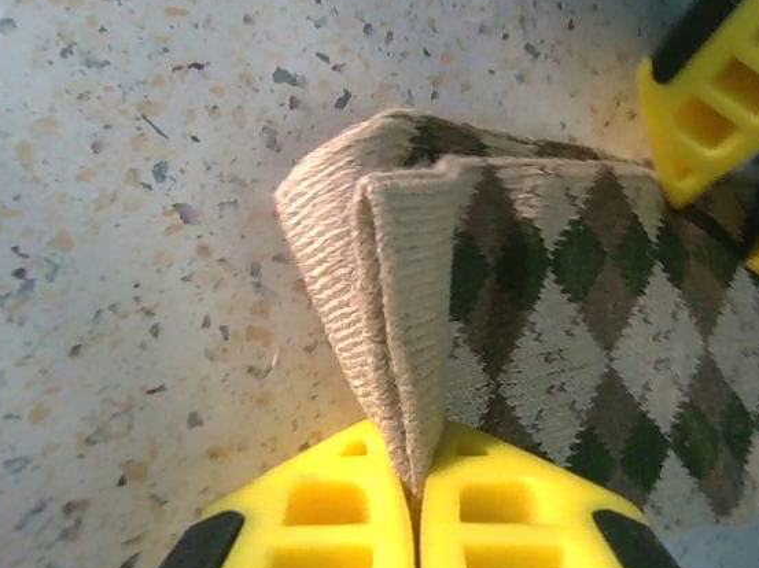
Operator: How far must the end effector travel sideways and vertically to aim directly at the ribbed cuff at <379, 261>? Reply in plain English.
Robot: Shift 0.5 cm left and 4.0 cm up.
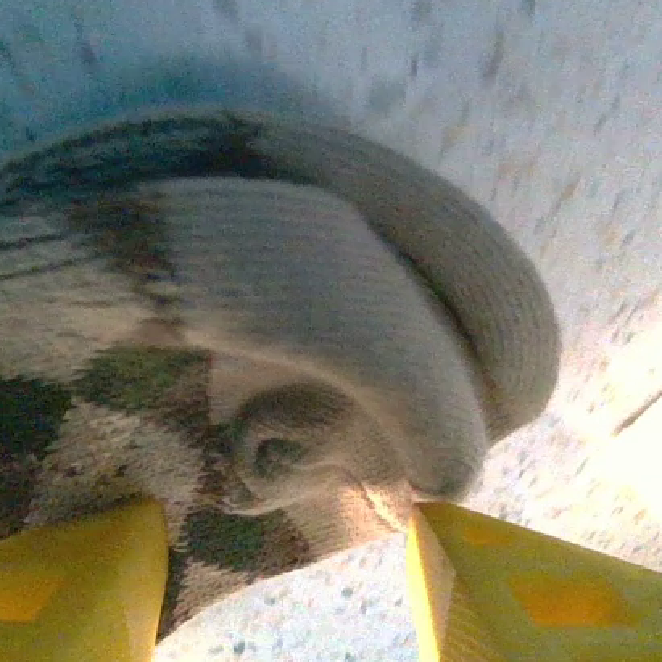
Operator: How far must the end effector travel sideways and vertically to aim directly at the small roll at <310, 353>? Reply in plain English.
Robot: Shift 0.3 cm right and 3.3 cm up.
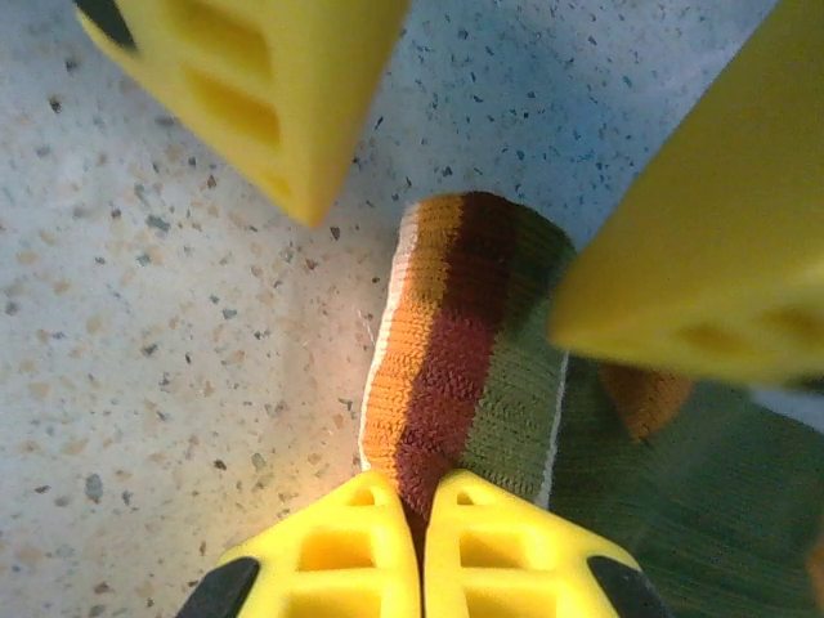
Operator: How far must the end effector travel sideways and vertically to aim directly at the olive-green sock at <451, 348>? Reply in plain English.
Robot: Shift 0.5 cm right and 2.5 cm up.
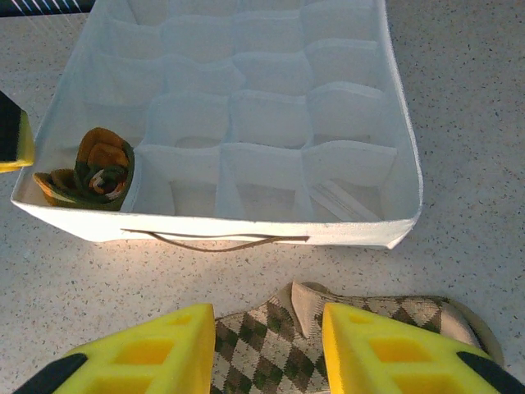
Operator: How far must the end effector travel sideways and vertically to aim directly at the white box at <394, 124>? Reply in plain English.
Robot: Shift 11.0 cm right and 0.9 cm up.
